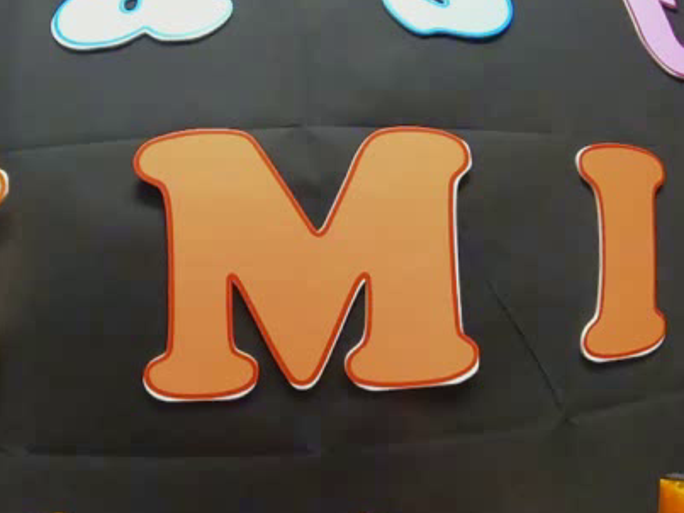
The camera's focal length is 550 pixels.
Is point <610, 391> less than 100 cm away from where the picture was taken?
Yep.

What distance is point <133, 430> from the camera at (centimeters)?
The camera is 52.1 cm from point <133, 430>.

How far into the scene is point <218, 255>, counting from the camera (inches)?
It's roughly 20.7 in from the lens.

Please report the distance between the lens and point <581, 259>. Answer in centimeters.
Around 61.5 cm.

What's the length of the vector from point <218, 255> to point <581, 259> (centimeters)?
Looks like 42.3 cm.

